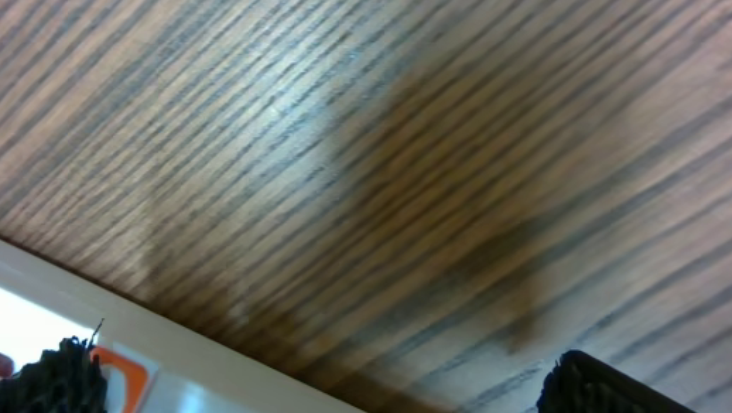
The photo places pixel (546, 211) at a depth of 10.5 cm.
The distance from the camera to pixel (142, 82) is 10.5 cm.
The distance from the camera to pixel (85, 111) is 10.8 cm.
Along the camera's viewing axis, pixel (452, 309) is 11.1 cm out.
